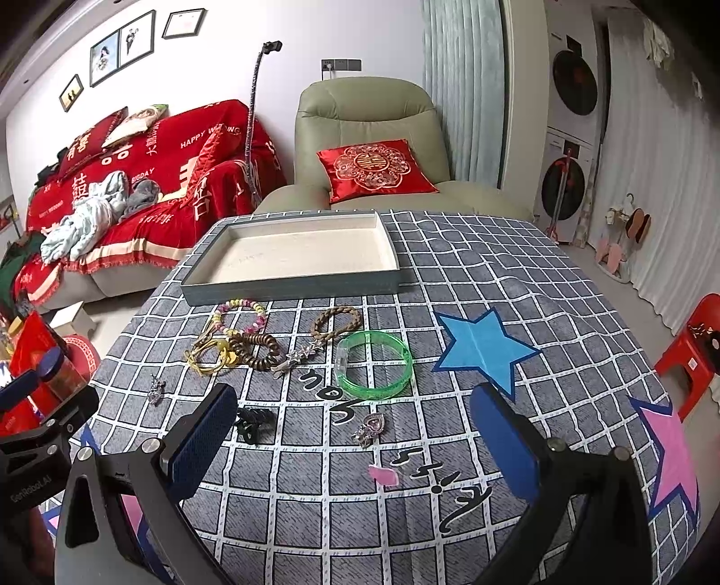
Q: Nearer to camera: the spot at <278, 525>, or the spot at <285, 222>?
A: spot at <278, 525>
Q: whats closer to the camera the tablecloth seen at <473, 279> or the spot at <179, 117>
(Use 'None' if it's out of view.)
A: tablecloth seen at <473, 279>
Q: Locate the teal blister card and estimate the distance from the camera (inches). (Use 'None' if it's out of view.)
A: None
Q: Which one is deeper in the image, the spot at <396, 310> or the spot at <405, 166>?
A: spot at <405, 166>
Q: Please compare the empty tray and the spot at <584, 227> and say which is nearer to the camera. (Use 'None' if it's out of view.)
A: empty tray
